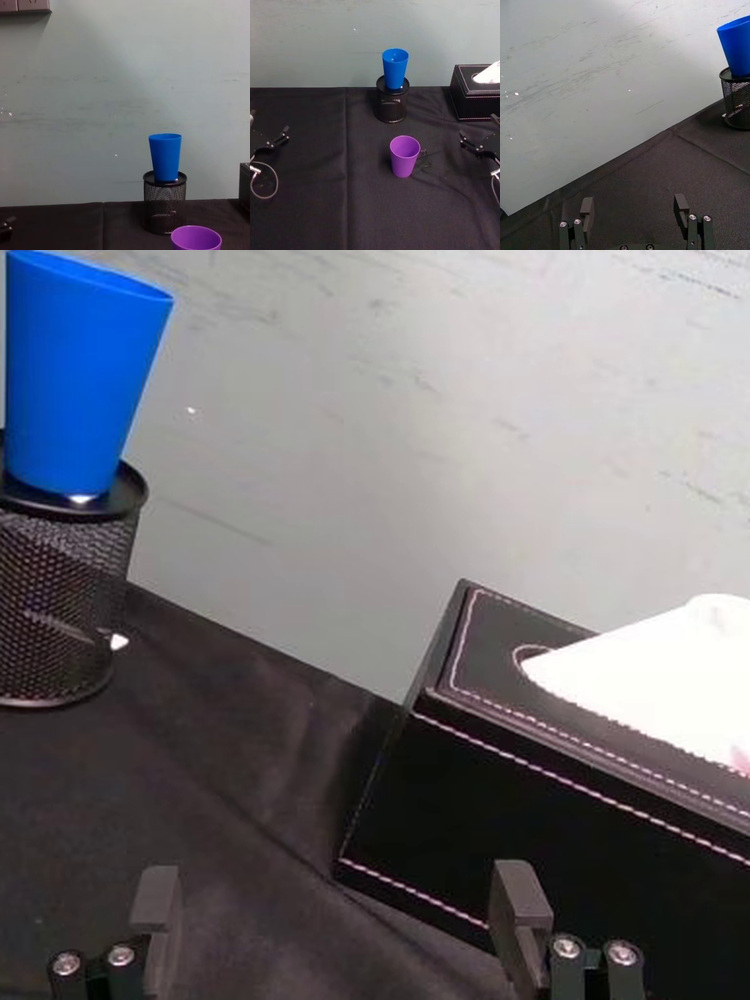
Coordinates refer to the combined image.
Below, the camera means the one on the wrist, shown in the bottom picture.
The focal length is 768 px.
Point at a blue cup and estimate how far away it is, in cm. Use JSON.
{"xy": [74, 369], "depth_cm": 27.5}
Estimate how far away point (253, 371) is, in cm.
65.7
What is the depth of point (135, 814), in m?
0.301
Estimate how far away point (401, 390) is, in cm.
62.1
